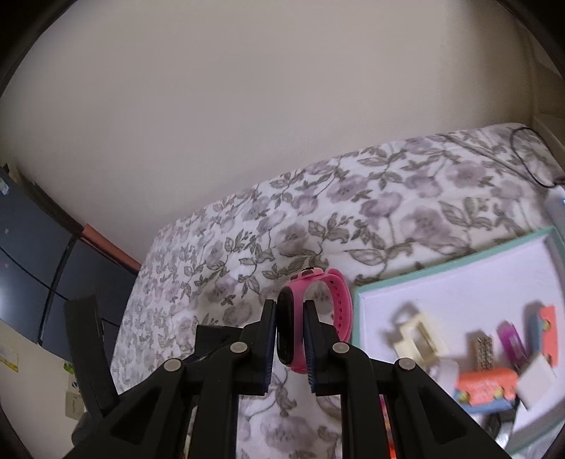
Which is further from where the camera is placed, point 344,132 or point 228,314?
point 344,132

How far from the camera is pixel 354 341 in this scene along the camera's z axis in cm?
20.3

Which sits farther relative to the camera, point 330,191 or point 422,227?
point 330,191

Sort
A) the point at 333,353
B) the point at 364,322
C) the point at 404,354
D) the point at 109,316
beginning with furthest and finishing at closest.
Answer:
the point at 109,316 → the point at 364,322 → the point at 404,354 → the point at 333,353

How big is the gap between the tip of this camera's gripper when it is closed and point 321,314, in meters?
0.154

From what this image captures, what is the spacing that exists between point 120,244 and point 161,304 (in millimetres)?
1046

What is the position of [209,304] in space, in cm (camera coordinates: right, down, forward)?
(-14.9, 10.8, 39.4)

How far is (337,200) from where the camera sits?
1.162 feet

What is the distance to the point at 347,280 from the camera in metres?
0.272

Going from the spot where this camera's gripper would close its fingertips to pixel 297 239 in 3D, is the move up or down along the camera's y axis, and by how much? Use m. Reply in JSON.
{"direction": "up", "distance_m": 0.052}

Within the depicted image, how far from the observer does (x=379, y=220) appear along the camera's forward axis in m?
0.289

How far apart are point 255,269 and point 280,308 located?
0.259 meters

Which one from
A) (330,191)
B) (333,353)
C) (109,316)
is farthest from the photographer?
(109,316)

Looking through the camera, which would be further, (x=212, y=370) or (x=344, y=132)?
(x=344, y=132)

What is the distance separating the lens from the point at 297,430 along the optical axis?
0.195 meters

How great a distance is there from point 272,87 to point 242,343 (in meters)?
0.436

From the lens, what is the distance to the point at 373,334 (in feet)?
0.713

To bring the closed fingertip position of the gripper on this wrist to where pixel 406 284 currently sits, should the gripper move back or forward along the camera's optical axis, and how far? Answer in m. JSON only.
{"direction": "forward", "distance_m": 0.087}

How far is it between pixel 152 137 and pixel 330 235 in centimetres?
56.3

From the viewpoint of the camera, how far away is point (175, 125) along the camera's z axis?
0.441m

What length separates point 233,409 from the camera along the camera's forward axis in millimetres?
48

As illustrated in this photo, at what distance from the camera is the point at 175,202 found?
2.298 ft

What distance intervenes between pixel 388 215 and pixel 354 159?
16.4 centimetres

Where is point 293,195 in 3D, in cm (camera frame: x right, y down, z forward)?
(1.4, -10.8, 42.8)

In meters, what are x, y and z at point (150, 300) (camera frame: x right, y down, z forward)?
(-0.414, 0.158, 0.556)

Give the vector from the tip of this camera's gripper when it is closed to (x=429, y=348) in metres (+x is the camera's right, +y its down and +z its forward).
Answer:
(0.131, 0.056, 0.025)

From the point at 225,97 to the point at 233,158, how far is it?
169 mm
